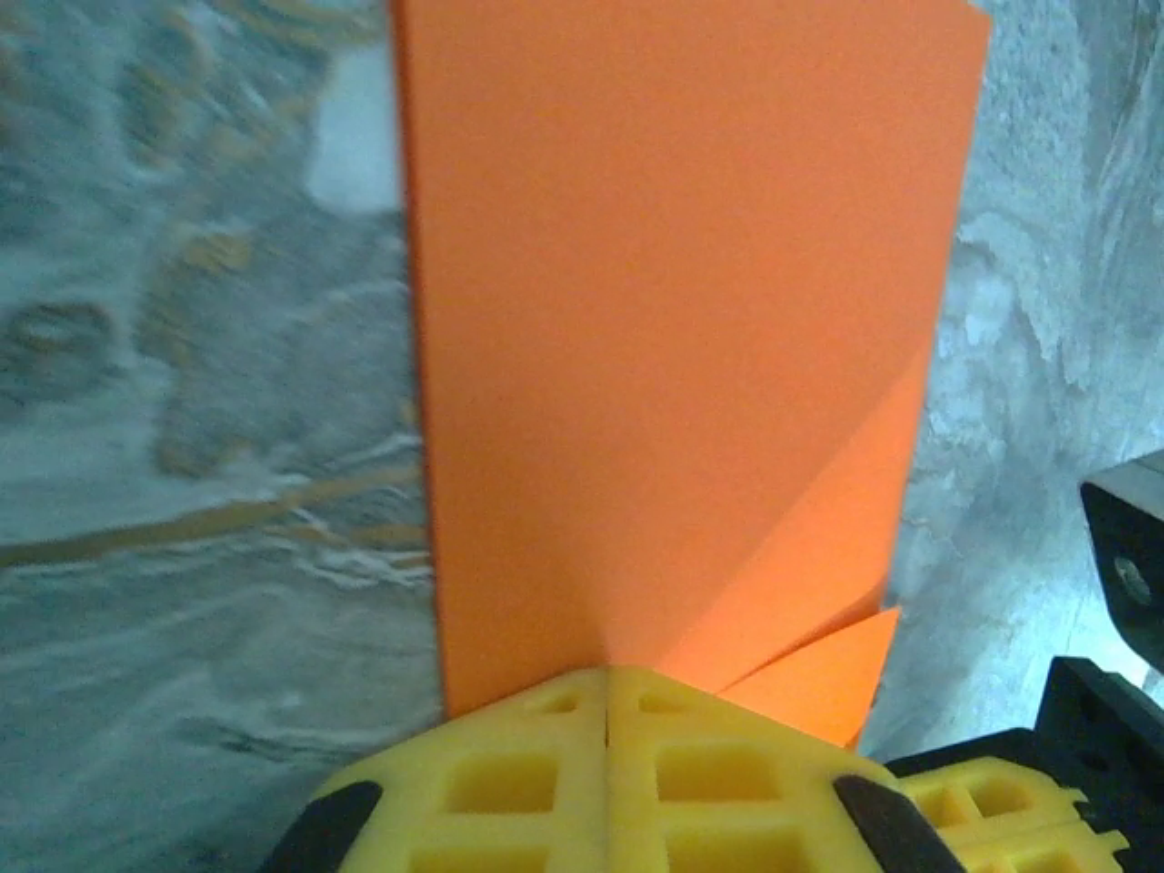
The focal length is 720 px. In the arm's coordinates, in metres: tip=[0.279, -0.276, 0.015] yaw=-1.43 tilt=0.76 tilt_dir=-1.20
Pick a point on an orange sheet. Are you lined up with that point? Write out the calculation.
Orange sheet: at (684, 208)
Spot straight below the gripper: (594, 701)
Error right in the picture ~ 0.012 m
Error up in the picture ~ 0.062 m
Picture right, in the arm's axes = (cos(yaw), sin(yaw)) = (cos(-1.43), sin(-1.43)) = (0.140, -0.990)
Picture up, in the arm's axes = (-sin(yaw), cos(yaw)) = (0.990, 0.140)
Move = error right * picture right + error up * picture up = 0.012 * (0.140, -0.990) + 0.062 * (0.990, 0.140) = (0.063, -0.003) m
Target = tip + move = (0.279, -0.276) + (0.063, -0.003) = (0.342, -0.279) m
Length of the move = sqrt(0.063**2 + (-0.003)**2) = 0.063 m
Lined up (within 0.02 m)? 0.063 >= 0.02, so no
